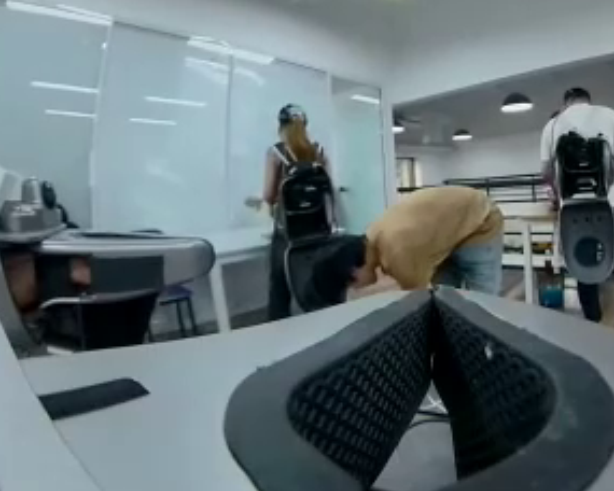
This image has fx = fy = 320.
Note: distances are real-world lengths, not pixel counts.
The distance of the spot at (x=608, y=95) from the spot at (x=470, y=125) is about 2.8 m.
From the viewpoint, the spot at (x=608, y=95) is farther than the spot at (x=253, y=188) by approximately 0.5 m.
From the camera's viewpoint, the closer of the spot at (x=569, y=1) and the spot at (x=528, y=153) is the spot at (x=569, y=1).
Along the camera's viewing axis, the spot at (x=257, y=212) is 3.2 m out.
